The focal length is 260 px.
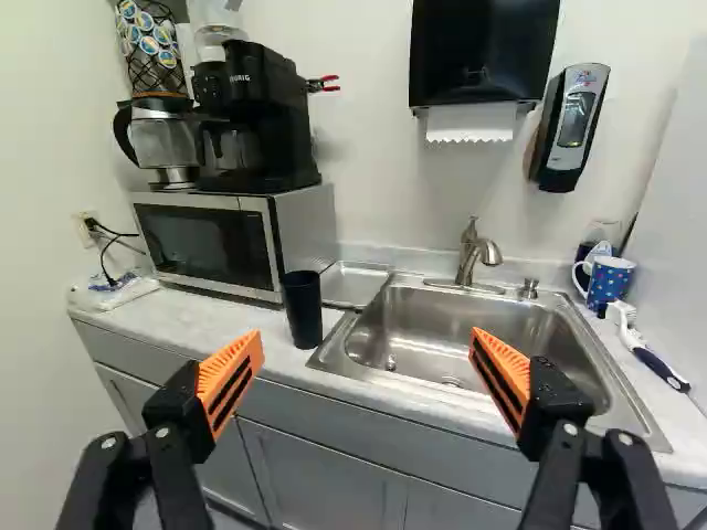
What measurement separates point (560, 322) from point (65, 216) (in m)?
1.479

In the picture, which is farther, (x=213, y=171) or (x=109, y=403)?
(x=109, y=403)

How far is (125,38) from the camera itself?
0.748 meters

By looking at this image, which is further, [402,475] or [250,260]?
[250,260]

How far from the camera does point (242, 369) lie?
0.503 feet

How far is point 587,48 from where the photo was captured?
63.4cm

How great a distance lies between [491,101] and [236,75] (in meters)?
0.579

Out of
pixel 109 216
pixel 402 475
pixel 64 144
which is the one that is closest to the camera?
pixel 402 475

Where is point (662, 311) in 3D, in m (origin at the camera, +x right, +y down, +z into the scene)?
(0.627, 0.073, 0.538)

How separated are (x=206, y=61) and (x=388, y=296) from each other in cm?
82.7

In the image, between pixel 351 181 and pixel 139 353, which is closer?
pixel 139 353

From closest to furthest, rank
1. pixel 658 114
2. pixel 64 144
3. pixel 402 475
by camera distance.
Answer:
pixel 402 475, pixel 658 114, pixel 64 144

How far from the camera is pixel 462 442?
464 millimetres

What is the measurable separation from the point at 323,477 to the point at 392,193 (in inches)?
34.74

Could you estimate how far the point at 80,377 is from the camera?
33.32 inches

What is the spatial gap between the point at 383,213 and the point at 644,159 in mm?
748

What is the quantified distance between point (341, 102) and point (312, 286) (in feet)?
2.284

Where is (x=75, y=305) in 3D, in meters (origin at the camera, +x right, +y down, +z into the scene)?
(-0.880, 0.086, 0.785)

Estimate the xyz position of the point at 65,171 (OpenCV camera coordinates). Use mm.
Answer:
(-887, -314, 755)

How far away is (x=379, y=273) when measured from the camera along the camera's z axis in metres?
1.010

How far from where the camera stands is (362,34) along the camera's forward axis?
0.786 metres

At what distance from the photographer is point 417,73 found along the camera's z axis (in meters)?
0.605

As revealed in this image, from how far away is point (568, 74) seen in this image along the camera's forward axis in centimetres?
61.9
